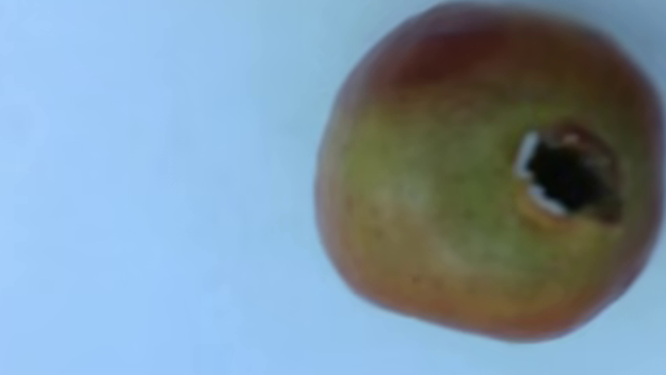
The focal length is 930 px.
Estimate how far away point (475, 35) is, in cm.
19.1
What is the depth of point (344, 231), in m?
0.200
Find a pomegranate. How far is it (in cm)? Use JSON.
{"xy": [497, 168], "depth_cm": 17.9}
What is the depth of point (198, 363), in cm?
28.4
